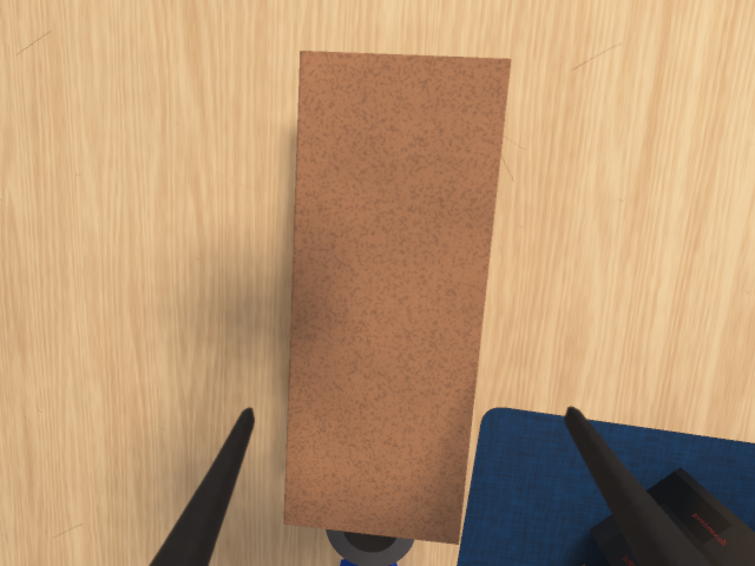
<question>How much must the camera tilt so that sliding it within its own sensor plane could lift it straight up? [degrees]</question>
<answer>81 deg</answer>
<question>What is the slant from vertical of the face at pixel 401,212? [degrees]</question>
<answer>90 deg</answer>
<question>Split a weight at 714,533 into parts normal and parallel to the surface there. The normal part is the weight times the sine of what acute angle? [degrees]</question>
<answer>0 deg</answer>
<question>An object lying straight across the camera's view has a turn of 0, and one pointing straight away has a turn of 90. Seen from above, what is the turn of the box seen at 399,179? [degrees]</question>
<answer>86 deg</answer>
